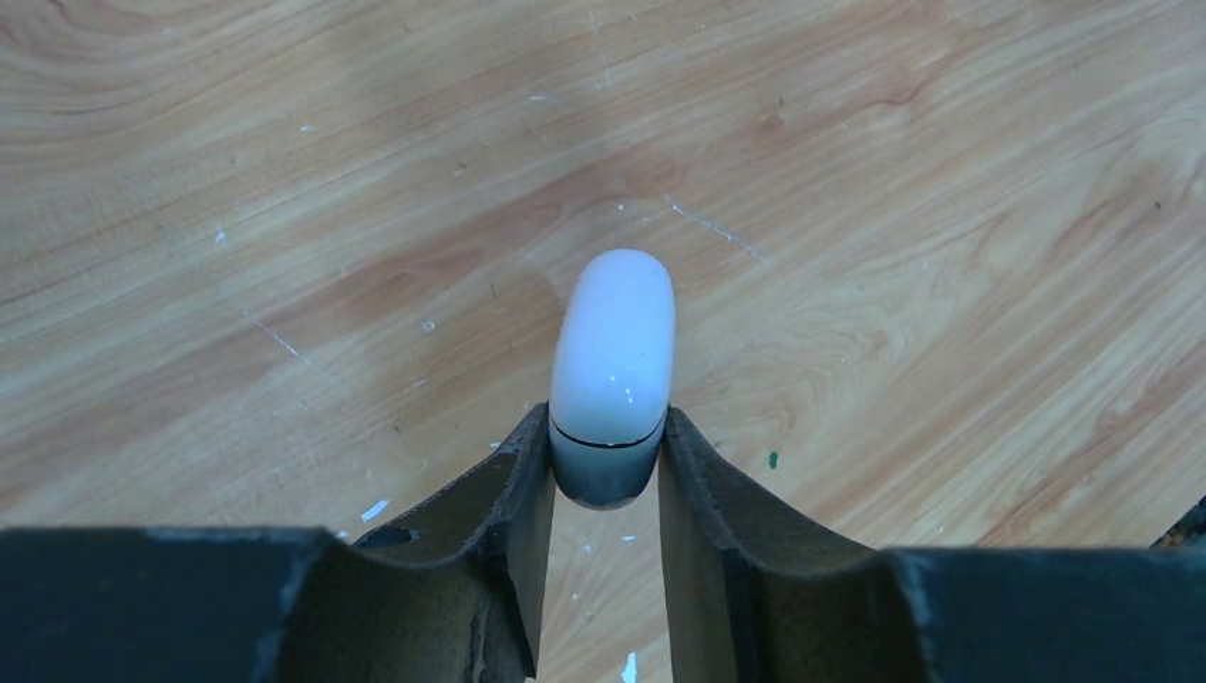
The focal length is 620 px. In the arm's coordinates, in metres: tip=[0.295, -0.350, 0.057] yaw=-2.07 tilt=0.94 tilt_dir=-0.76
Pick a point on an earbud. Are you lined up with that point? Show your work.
Earbud: at (613, 362)
Where the gripper would land if it went straight down: (560, 402)
Gap right in the image: about -0.013 m, after correcting for the viewing angle (in raw pixels, the point is right of the landing spot)
Gap up in the image: about 0.015 m
Image right, in the arm's axes = (cos(yaw), sin(yaw)) = (cos(-2.07), sin(-2.07)) = (-0.479, -0.878)
Image up, in the arm's axes = (-sin(yaw), cos(yaw)) = (0.878, -0.479)
Move = gap right * image right + gap up * image up = -0.013 * (-0.479, -0.878) + 0.015 * (0.878, -0.479) = (0.019, 0.004) m
Goal = tip + move = (0.295, -0.350) + (0.019, 0.004) = (0.314, -0.346) m
Distance to move = sqrt(0.019^2 + 0.004^2) = 0.019 m
Lined up (within 0.02 m)? 0.019 < 0.02, so yes
